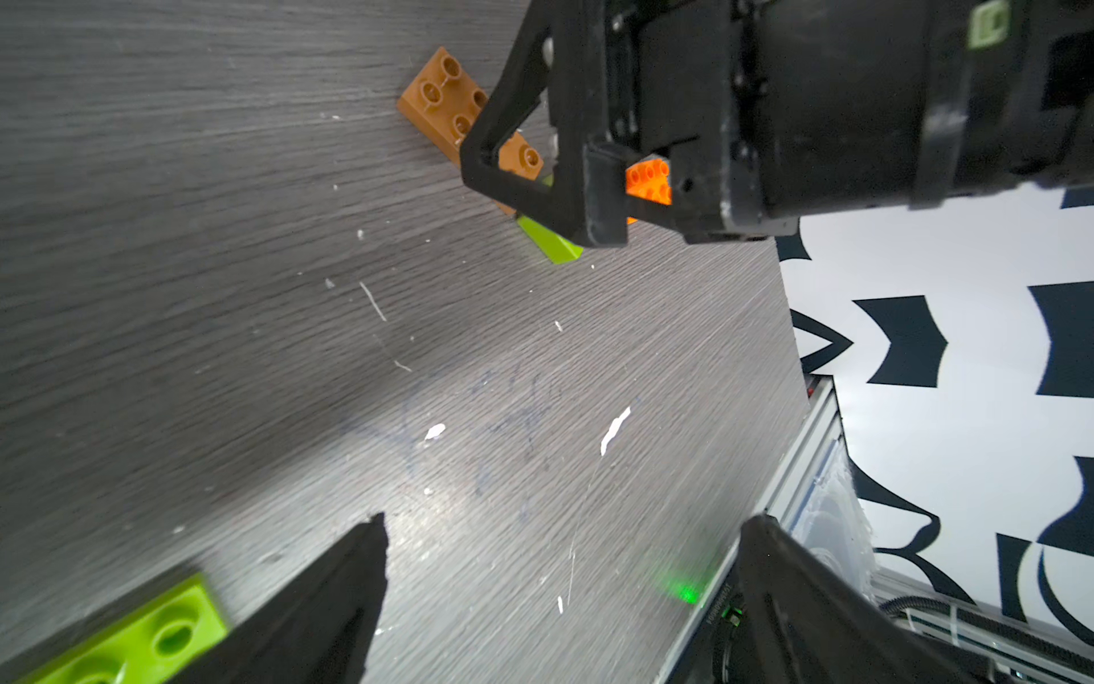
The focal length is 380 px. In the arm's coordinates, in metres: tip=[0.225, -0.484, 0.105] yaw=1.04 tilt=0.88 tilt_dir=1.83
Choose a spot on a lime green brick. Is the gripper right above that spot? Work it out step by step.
Lime green brick: at (146, 647)
Spot straight below the gripper: (423, 478)
Offset right in the image ≈ -0.077 m
Offset up in the image ≈ -0.028 m
Image right, in the arm's axes = (cos(yaw), sin(yaw)) = (cos(1.04), sin(1.04)) = (0.506, 0.862)
Image up, in the arm's axes = (-sin(yaw), cos(yaw)) = (-0.862, 0.506)
Move = offset right * image right + offset up * image up = -0.077 * (0.506, 0.862) + (-0.028) * (-0.862, 0.506) = (-0.015, -0.081) m
Target = tip + move = (0.225, -0.484) + (-0.015, -0.081) = (0.210, -0.565) m
Length of the move = sqrt((-0.015)^2 + (-0.081)^2) = 0.082 m
Lined up (within 0.02 m)? 0.082 >= 0.02, so no
